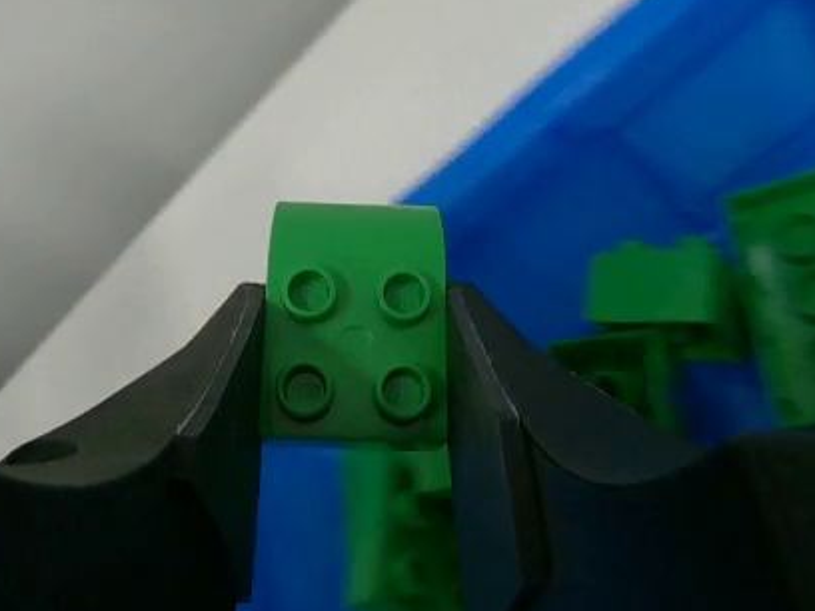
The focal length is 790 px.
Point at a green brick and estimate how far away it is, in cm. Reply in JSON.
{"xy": [352, 344], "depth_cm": 13.5}
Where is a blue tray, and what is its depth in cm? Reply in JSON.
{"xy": [806, 44], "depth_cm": 18.2}
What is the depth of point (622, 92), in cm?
17.4
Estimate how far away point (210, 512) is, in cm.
8.7
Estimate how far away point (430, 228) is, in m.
0.147
